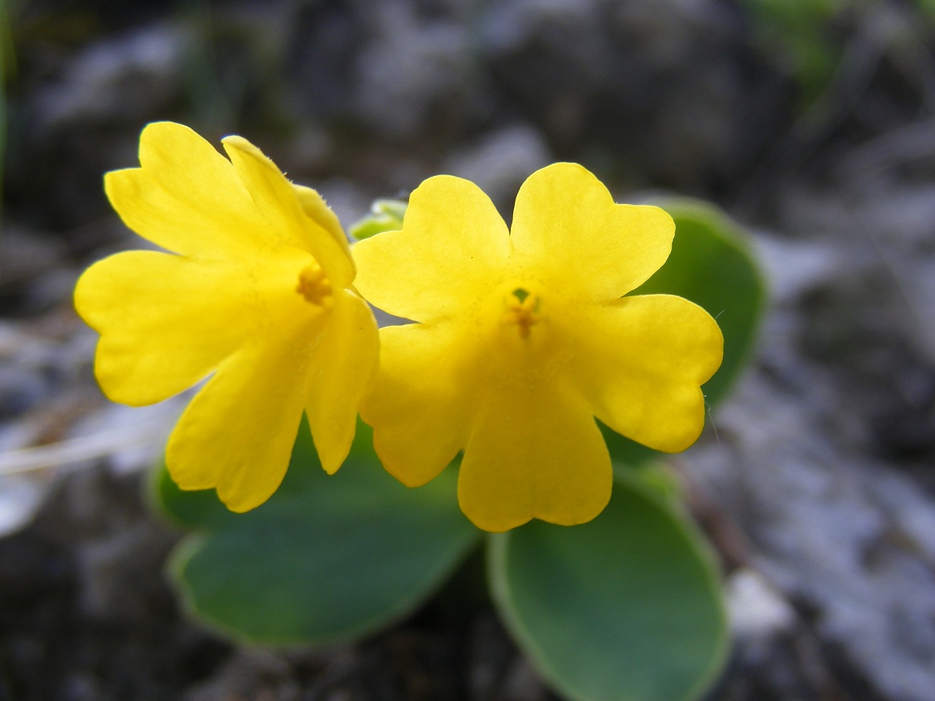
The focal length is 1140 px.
The Euclidean distance from the green leaf at (319,550) to the primula auricula flower at (229,313) measures 2 cm.
The scene depth at the green leaf at (319,550) is 8 cm.
Checking the surface at (844,419) against the primula auricula flower at (229,313), the farther from the camera turns out to be the surface at (844,419).
The depth of the yellow petal at (248,416) is 6 cm.
The scene depth at the surface at (302,516) is 8 cm.
Along the camera's viewing axis, the surface at (270,296) is 7 cm out.
The surface at (507,418) lies at roughly 6 cm from the camera.
